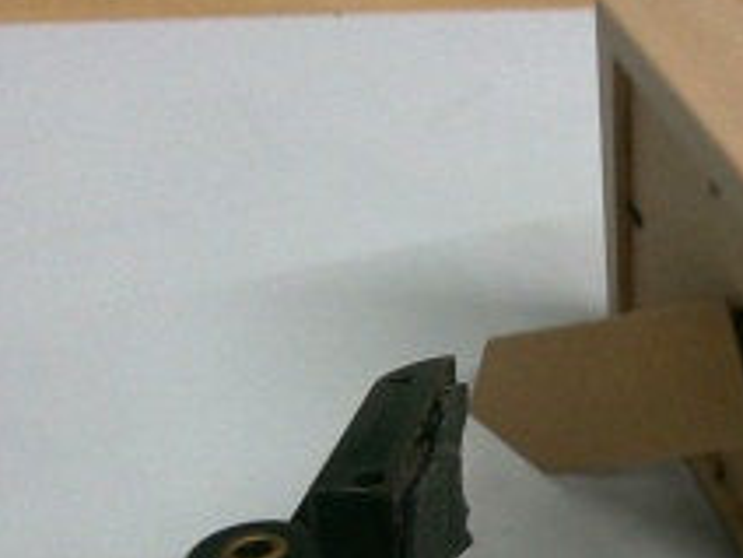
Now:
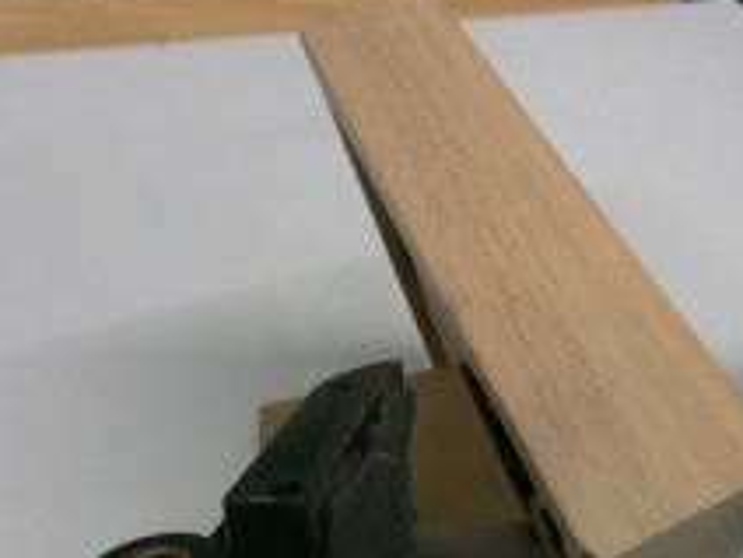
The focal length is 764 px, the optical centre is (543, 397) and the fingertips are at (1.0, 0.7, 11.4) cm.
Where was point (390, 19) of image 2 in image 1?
out of view
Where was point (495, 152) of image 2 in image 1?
out of view
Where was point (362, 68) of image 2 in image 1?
[662, 27]
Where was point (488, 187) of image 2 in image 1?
out of view
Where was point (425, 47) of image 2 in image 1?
[719, 13]
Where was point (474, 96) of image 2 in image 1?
out of view
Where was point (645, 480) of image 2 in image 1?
out of view
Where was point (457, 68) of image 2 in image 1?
out of view
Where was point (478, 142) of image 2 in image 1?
out of view
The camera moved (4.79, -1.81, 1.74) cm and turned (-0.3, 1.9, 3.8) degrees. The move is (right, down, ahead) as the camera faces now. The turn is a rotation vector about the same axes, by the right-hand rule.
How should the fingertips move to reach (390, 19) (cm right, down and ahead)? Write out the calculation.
Same point in image 1: out of view, so can't triangulate
Estimated depth ≈ 14.8 cm
Right of the camera = (x − centre x) × depth ÷ focal length = (390 − 543) × 14.8 ÷ 764 = -3.0 cm
Down from the camera = (y − centre y) × depth ÷ focal length = (19 − 397) × 14.8 ÷ 764 = -7.3 cm
From the fingertips = (right, down, depth) − fingertips = (-3.0, -7.3, 14.8) − (1.0, 0.7, 11.4) = (-4.0, -8.0, 3.4) cm
Between the fingers? no
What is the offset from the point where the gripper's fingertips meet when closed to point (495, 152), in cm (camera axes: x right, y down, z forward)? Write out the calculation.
Same point in image 1: out of view, so can't triangulate
Estimated depth ≈ 12.6 cm
Right of the camera = (x − centre x) × depth ÷ focal length = (495 − 543) × 12.6 ÷ 764 = -0.8 cm
Down from the camera = (y − centre y) × depth ÷ focal length = (152 − 397) × 12.6 ÷ 764 = -4.0 cm
From the fingertips = (right, down, depth) − fingertips = (-0.8, -4.0, 12.6) − (1.0, 0.7, 11.4) = (-1.8, -4.7, 1.2) cm
Between the fingers? no
